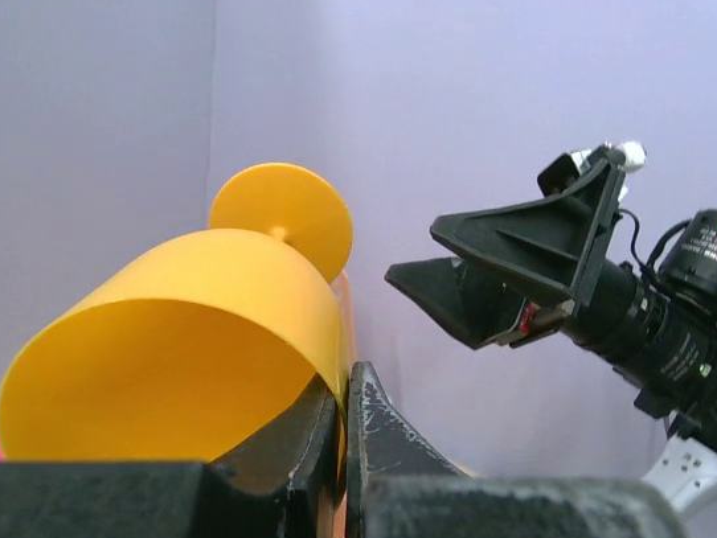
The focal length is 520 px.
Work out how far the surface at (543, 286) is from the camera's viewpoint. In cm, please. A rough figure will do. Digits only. 26
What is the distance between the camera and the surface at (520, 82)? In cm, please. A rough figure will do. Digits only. 70
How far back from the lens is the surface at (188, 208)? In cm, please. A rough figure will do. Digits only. 97
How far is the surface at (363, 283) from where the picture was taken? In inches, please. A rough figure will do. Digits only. 35
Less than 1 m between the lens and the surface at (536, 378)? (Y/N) Y
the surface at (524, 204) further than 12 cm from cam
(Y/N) Y
